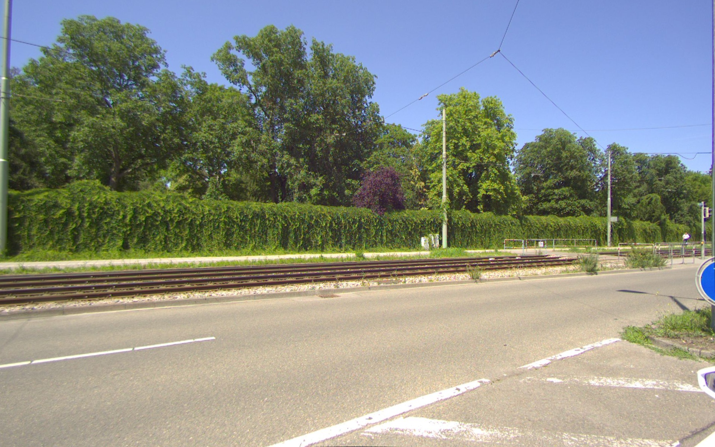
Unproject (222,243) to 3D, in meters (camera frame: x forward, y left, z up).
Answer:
(19.75, 7.40, -0.87)

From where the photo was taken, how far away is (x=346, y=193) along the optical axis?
28800mm

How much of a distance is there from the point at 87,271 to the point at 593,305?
14.3 m

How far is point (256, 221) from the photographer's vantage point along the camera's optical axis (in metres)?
20.8

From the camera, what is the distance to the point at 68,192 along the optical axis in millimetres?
16437

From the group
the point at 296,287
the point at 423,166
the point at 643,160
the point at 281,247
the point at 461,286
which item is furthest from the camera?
the point at 643,160

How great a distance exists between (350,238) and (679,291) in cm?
1729

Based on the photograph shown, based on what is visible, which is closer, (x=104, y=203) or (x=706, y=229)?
(x=104, y=203)

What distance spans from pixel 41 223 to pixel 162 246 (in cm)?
474

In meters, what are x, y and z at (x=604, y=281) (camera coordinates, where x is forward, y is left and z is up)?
(11.05, -7.35, -1.61)

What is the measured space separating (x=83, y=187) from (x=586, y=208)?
49305mm

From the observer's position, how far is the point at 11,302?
7490mm

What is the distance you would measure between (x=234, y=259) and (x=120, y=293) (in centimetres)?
709

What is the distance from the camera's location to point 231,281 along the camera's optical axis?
9.88m

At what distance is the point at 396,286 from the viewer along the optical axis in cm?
977

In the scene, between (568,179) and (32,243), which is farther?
(568,179)

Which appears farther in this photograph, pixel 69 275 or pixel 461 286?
pixel 69 275

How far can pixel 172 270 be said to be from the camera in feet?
43.3

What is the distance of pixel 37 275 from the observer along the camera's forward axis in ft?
36.8

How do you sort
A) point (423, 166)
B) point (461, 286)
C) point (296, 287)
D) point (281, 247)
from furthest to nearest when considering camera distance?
point (423, 166)
point (281, 247)
point (461, 286)
point (296, 287)

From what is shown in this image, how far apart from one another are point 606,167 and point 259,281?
149ft

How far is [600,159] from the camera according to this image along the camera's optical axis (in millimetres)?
43630

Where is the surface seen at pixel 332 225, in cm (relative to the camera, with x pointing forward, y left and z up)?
(2353, 177, 1)
